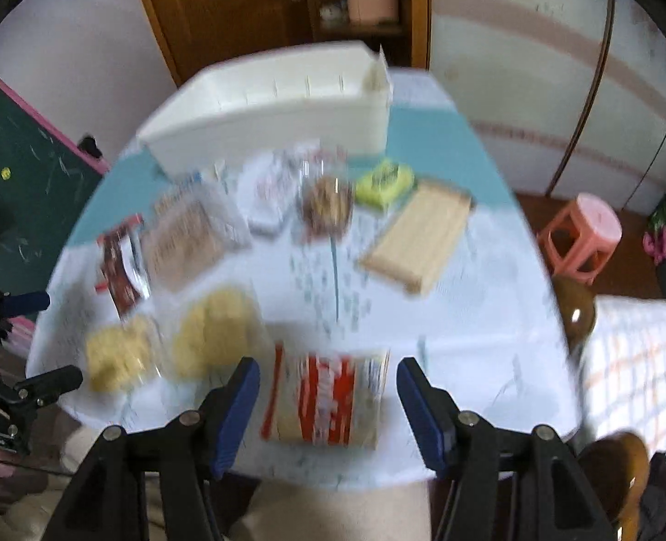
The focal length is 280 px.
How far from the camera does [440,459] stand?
2.39 inches

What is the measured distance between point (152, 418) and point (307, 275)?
0.596ft

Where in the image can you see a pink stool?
[584, 230]

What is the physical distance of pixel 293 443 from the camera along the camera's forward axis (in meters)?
0.16

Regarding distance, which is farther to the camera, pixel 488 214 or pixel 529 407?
pixel 488 214

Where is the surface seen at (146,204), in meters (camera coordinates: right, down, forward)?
(-0.253, -0.095, 0.317)

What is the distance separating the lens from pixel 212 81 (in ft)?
1.29

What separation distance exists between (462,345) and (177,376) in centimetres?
21.1

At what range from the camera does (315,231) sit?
0.24 metres

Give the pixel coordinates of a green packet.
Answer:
(384, 182)

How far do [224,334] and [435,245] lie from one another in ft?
0.57

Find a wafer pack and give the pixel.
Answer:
[419,237]

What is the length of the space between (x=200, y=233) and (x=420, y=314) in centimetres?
18.4

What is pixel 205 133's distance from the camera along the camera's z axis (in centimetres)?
26.2

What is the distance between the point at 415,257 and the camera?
0.21 metres

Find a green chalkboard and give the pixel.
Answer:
(10, 175)

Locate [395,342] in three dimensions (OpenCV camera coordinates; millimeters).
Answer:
(45, 51, 193)

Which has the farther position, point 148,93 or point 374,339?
point 148,93

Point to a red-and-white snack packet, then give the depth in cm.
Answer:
(327, 402), 16.1 cm

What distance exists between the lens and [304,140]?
277 millimetres

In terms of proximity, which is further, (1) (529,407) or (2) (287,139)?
(2) (287,139)

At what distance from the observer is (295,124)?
0.26 m
